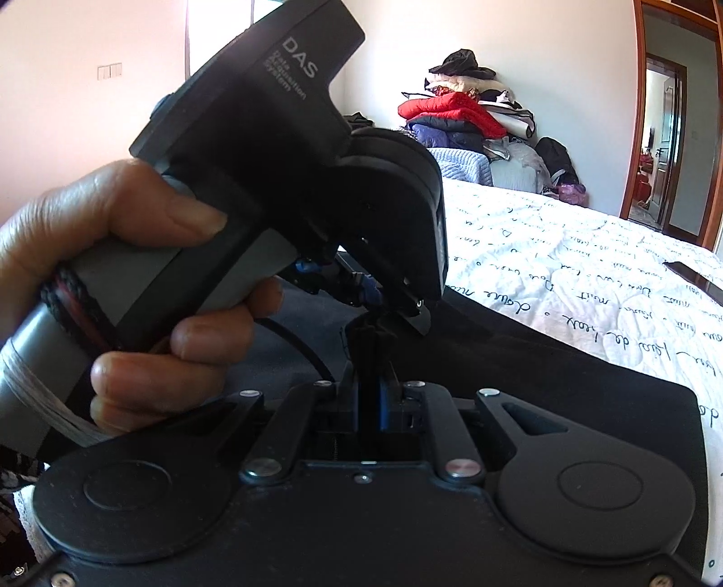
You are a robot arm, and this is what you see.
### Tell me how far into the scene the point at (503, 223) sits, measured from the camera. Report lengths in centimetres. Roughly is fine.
Roughly 48cm.

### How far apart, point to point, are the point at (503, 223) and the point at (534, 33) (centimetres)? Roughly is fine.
Roughly 242cm.

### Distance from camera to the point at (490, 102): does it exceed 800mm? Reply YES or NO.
YES.

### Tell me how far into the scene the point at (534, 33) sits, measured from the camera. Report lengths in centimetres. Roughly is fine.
Roughly 169cm.

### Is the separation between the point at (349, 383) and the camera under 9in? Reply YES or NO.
YES.

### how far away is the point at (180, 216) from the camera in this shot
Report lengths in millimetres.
Roughly 80mm.

